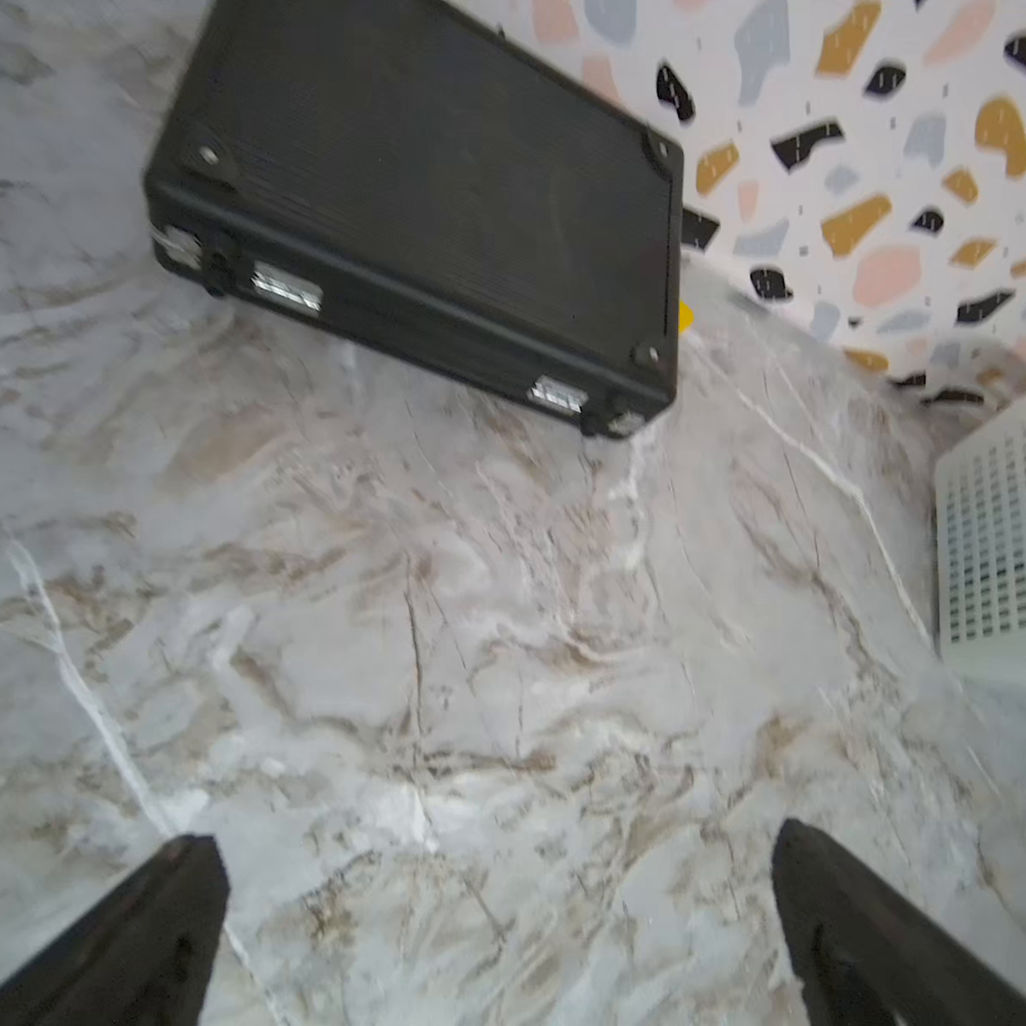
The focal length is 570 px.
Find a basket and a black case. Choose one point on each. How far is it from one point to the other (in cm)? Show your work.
Basket: pixel (1001, 582), depth ~ 43.1 cm
Black case: pixel (392, 183), depth ~ 30.3 cm
Gap across the image ~ 48.1 cm
Depth gap = 43.1 - 30.3 = 12.8 cm
Straight-line distance = sqrt(gap across the image**2 + depth gap**2) = sqrt(48.1**2 + 12.8**2) = 49.8 cm
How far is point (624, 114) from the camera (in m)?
0.39
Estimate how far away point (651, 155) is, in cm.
38.8
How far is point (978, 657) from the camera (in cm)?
44.4
